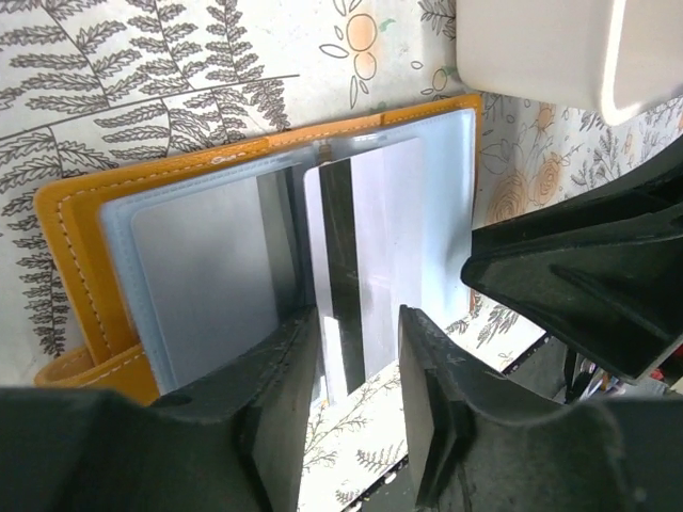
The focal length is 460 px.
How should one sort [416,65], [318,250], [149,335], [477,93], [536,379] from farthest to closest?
[536,379] → [477,93] → [416,65] → [318,250] → [149,335]

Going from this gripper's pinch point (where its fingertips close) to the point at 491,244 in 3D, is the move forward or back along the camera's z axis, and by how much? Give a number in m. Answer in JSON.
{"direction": "forward", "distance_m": 0.049}

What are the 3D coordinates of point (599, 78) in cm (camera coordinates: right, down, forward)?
(7.6, -5.2, 13.0)

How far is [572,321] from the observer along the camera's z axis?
0.178 m

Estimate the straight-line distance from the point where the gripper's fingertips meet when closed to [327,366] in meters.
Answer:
0.023

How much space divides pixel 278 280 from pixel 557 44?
0.368 ft

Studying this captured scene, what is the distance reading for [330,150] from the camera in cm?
14.2

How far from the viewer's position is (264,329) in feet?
0.461

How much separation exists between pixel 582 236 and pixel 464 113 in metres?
0.064

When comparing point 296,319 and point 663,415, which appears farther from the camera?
point 296,319

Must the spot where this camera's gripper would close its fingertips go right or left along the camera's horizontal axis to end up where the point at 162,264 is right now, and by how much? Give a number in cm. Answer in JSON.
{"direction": "left", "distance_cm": 4.9}

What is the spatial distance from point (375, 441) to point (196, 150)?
0.506 ft

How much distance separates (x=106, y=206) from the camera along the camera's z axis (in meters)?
0.104

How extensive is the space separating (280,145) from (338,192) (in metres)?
0.022

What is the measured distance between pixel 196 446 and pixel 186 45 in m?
0.101

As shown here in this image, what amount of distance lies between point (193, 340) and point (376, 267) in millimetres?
67

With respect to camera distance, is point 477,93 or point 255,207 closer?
point 255,207

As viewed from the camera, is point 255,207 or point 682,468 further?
point 255,207

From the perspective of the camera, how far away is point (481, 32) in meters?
0.159

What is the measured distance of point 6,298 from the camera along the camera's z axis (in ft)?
0.342

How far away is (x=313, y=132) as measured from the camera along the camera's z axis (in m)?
0.142

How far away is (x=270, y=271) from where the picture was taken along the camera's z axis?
0.137 meters

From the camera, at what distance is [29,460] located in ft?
0.103

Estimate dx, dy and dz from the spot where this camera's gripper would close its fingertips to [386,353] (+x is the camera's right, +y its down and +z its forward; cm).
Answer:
(1.2, 1.8, 3.1)

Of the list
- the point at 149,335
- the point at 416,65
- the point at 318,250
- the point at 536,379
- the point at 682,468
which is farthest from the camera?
the point at 536,379

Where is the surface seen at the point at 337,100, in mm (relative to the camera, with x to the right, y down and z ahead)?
(-1, -50, 147)

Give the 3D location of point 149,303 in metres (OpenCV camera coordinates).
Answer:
(-0.047, 0.012, 0.114)
